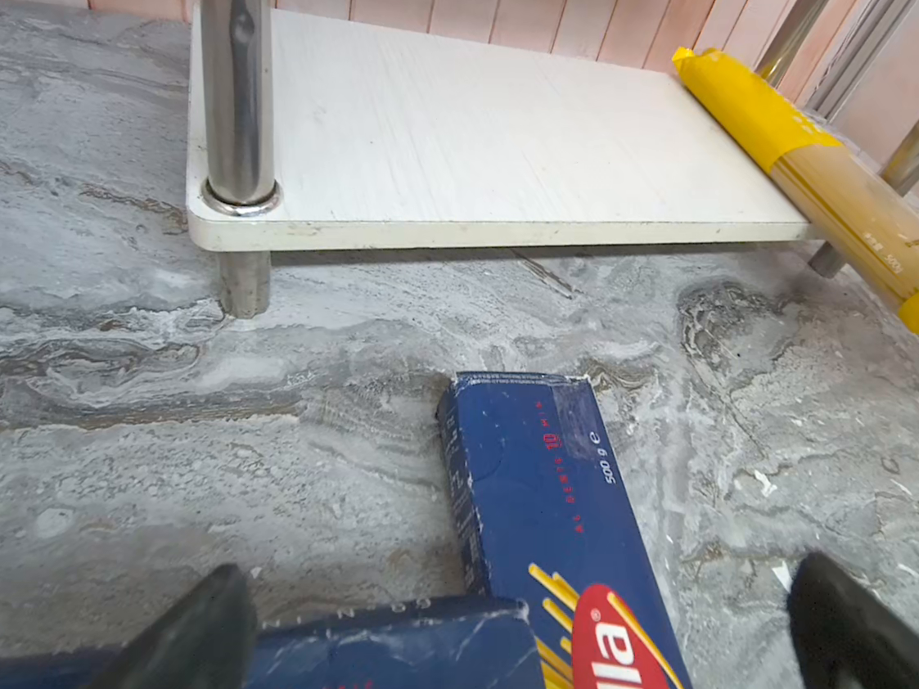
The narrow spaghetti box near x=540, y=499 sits 12 centimetres from the gripper's fingertips.
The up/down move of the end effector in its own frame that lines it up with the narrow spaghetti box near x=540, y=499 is 8 centimetres down.
